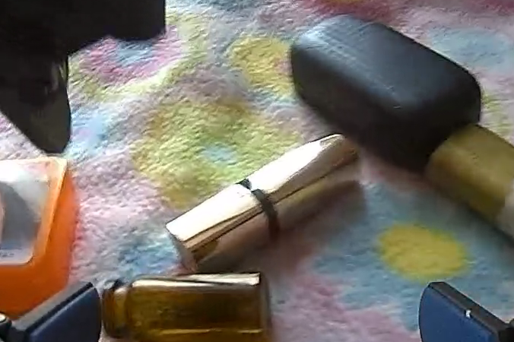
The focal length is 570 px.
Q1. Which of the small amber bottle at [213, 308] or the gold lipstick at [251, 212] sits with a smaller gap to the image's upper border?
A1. The gold lipstick.

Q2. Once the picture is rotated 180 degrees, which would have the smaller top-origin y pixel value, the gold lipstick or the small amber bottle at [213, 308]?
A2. The small amber bottle.

